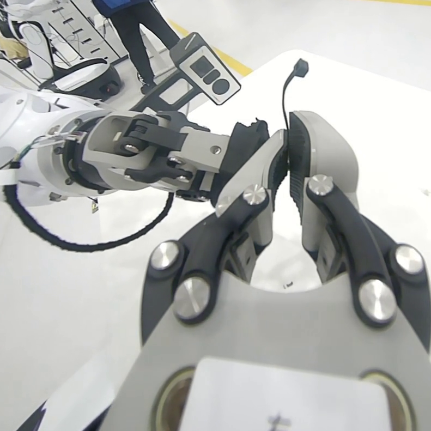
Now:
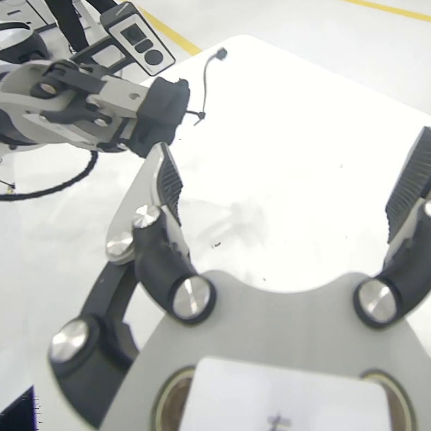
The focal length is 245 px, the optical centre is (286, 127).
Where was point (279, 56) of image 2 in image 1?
[334, 69]
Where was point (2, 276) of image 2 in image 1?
[87, 283]
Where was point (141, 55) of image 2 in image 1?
[209, 86]
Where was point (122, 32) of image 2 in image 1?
[191, 66]
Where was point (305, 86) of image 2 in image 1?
[368, 99]
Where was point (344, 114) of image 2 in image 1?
[419, 129]
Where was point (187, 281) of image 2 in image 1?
on the gripper
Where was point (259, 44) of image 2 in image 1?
[311, 58]
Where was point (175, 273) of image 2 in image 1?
on the gripper
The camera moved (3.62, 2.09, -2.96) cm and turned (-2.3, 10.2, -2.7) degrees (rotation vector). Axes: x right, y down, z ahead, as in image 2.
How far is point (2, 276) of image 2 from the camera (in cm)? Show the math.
In image 1: (87, 283)
Lens distortion: too large to triangulate
Depth by eye ~ 108.9 cm
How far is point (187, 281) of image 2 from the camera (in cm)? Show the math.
In image 1: it moves with the camera, so can't triangulate
Depth by eye ~ 6.1 cm
